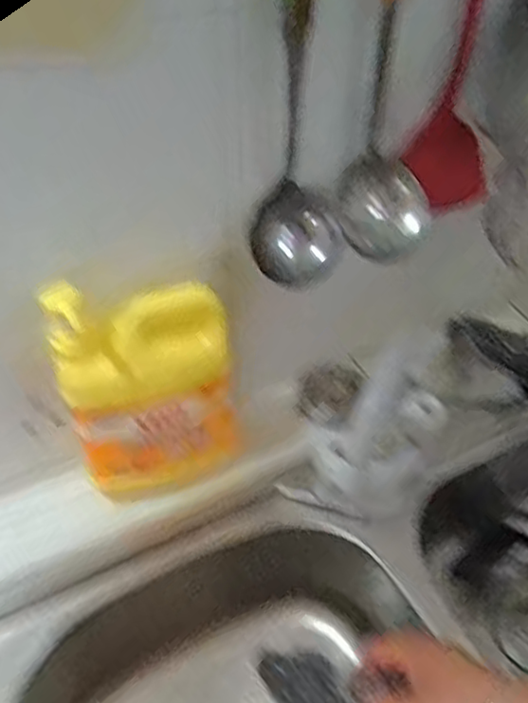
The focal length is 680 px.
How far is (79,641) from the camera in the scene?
72.6 cm

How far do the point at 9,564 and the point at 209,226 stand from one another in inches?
14.28

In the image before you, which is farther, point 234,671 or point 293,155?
point 234,671

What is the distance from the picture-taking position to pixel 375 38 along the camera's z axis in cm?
52.7

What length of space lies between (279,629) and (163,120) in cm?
54.8

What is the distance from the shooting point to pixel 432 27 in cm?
57.9

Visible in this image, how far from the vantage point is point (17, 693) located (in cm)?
58.6

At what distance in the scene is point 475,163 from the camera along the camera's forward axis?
65.2 cm

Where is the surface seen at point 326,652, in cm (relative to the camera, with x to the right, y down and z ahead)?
(6.8, 32.2, 75.2)

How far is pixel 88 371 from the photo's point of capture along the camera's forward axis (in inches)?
22.26

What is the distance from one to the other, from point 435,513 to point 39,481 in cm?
43.6

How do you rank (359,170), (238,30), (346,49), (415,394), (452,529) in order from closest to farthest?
(238,30) < (346,49) < (359,170) < (415,394) < (452,529)

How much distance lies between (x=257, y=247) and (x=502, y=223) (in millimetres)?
292

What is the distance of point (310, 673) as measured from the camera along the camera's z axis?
0.730 meters

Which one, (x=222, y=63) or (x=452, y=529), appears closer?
(x=222, y=63)

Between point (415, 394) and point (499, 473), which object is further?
point (499, 473)

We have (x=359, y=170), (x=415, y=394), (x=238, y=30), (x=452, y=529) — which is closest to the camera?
(x=238, y=30)

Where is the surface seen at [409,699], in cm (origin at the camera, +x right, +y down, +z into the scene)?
(9.5, 22.7, 45.8)

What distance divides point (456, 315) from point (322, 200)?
0.854 ft

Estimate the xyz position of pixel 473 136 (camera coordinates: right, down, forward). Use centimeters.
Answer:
(20.2, -20.7, 63.2)

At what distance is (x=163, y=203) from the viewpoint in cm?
59.4

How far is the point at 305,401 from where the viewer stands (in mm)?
771

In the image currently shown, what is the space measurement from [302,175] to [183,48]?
0.146 meters
